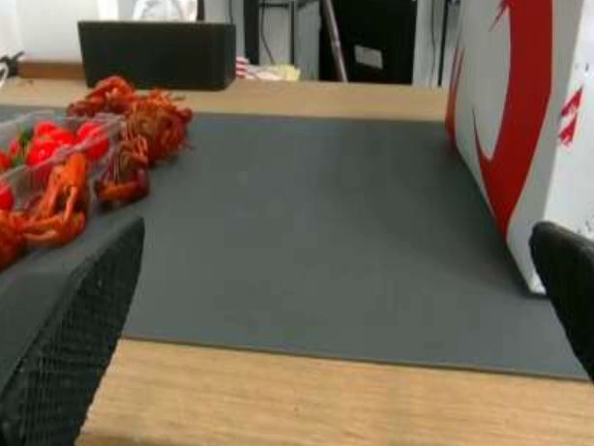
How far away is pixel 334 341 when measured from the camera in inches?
9.37

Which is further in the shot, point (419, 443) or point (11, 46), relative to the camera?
point (11, 46)

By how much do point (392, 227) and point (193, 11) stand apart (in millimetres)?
539

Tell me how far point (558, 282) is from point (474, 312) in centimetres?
14.9

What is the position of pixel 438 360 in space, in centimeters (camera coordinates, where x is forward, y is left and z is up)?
(22.5, -6.7, -4.9)

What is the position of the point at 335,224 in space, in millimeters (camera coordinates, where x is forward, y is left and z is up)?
(344, -28, -1)

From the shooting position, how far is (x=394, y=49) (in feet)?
8.459

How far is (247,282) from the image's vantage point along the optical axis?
0.929ft

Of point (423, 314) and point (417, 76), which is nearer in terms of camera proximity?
point (423, 314)

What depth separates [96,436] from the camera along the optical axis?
19.2cm

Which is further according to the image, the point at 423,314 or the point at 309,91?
the point at 309,91

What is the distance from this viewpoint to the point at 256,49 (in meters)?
1.478

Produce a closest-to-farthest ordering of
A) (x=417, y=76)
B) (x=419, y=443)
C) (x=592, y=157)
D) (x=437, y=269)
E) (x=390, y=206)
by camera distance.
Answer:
(x=419, y=443) < (x=592, y=157) < (x=437, y=269) < (x=390, y=206) < (x=417, y=76)

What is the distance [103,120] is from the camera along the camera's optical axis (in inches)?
17.86

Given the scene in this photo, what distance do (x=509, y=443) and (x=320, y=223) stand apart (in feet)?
0.610

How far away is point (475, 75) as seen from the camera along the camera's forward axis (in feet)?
1.195

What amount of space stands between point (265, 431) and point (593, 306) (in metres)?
0.129

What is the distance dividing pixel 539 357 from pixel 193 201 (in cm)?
26.1

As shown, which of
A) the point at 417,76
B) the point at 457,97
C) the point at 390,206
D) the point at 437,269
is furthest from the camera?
the point at 417,76

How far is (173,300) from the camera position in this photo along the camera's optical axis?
0.268 m

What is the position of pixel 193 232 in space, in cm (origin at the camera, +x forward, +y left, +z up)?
(33.7, 7.4, -0.5)

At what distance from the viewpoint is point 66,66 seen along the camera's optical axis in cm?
82.3

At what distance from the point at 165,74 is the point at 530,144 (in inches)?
23.12
